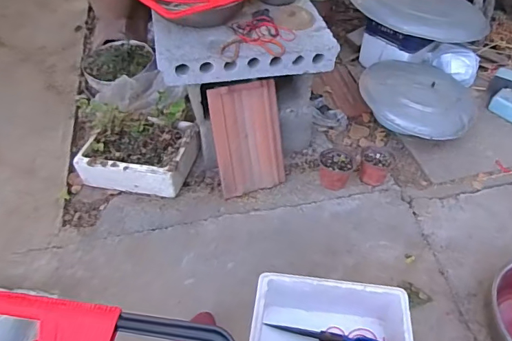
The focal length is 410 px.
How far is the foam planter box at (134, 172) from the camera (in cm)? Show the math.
Endpoints: (72, 165), (198, 151)
Actual span ~ 39.8 cm
Apparent span = sqrt((198 - 72)**2 + (165 - 151)**2) = 127 px
Depth = focal length * actual span / apparent span = 410 * 39.8 / 127 = 128.5 cm
